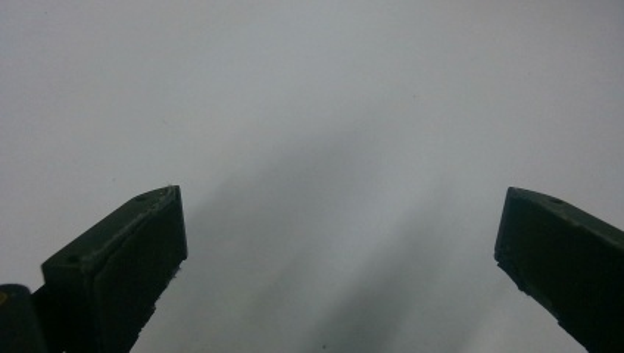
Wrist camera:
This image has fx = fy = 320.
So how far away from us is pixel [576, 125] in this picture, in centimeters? It's 16.8 centimeters away.
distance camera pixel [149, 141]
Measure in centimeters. Estimated at 17.0 centimeters.
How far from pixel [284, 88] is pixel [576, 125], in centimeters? approx 15.9 centimeters
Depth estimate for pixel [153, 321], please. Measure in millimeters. Maybe 128 millimeters.
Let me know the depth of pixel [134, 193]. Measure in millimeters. The depth is 156 millimeters.
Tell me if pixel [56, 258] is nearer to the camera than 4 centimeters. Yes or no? No.
